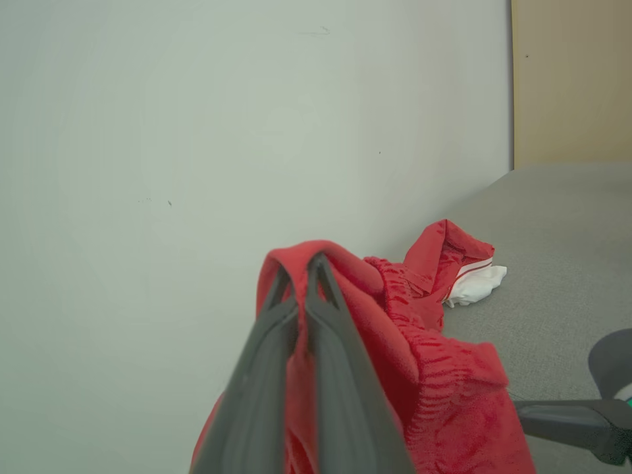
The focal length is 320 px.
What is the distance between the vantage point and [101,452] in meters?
0.49

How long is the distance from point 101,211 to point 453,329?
22.27 inches

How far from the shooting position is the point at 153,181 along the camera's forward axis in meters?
0.51

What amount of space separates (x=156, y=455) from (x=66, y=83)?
0.65 metres

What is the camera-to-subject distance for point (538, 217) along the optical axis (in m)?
0.73

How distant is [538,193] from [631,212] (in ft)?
0.74

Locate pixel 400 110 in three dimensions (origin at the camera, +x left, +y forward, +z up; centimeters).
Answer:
(-24.1, 92.5, 36.0)

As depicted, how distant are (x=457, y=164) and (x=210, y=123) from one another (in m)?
0.95

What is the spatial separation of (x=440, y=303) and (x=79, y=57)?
632 millimetres

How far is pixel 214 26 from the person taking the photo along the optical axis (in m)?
0.54

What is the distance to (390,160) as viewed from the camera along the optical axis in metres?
0.93

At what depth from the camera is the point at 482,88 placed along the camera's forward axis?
125.4 centimetres

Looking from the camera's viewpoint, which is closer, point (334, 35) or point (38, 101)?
point (38, 101)

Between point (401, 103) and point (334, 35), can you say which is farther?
point (401, 103)

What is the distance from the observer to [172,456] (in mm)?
577

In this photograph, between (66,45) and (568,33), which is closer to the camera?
(66,45)

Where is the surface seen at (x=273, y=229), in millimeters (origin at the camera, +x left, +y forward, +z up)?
(91, 685, 16)

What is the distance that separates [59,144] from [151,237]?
184 mm

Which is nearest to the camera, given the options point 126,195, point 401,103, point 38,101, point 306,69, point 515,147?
point 38,101

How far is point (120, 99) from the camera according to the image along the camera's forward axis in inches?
18.34

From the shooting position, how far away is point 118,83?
46.1 centimetres

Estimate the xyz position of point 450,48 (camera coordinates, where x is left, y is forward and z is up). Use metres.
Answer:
(-0.439, 1.060, 0.615)

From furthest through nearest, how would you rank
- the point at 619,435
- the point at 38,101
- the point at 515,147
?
the point at 515,147 > the point at 38,101 > the point at 619,435
